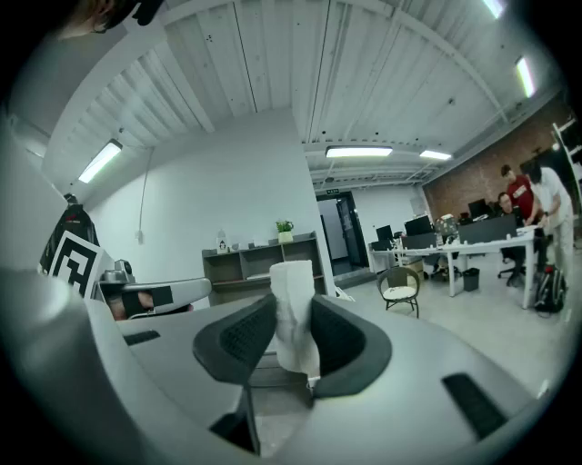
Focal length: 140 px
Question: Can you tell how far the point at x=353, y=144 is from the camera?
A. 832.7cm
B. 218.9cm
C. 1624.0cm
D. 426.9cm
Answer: B

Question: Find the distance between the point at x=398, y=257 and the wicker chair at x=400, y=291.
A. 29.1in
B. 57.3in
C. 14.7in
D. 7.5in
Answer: B

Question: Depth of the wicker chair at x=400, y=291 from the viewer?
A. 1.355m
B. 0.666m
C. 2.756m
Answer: A

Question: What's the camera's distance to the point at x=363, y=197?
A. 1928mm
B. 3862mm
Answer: B

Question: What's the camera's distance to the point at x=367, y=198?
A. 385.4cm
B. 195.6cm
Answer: A

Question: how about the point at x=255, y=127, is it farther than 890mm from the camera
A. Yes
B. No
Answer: A

